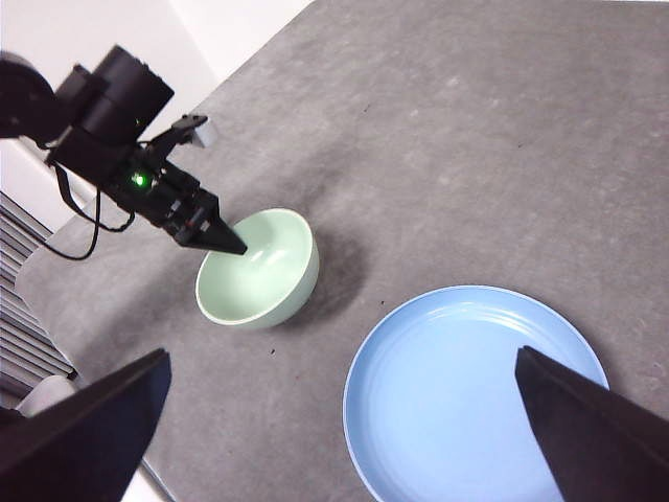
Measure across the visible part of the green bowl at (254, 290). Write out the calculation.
Actual span: about 13.5 cm
Opposite edges: (213, 320), (308, 225)
Apparent span = sqrt((308 - 213)^2 + (320 - 225)^2) = 134 px
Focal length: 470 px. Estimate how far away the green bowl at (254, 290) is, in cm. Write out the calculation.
Distance from the camera = focal length * actual span / apparent span = 470 * 13.5 / 134 = 47.4 cm
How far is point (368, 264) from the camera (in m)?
0.508
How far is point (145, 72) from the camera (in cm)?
39.0
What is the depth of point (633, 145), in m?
0.485
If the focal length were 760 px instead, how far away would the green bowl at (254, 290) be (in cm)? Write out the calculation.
Distance from the camera = focal length * actual span / apparent span = 760 * 13.5 / 134 = 76.6 cm
